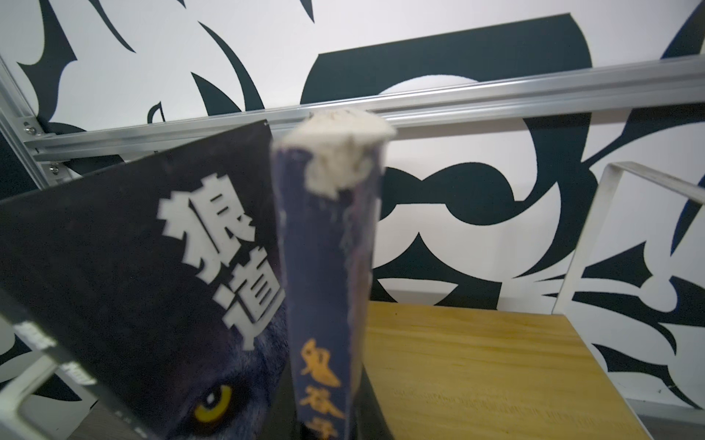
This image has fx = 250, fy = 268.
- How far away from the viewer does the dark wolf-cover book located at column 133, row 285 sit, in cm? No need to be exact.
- ~10 cm
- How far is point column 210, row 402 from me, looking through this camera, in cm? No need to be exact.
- ~12 cm
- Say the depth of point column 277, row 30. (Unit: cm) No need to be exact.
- ~27 cm
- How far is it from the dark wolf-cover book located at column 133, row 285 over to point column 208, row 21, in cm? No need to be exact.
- ~30 cm
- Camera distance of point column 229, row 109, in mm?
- ~317 mm
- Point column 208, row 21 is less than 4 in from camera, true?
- no
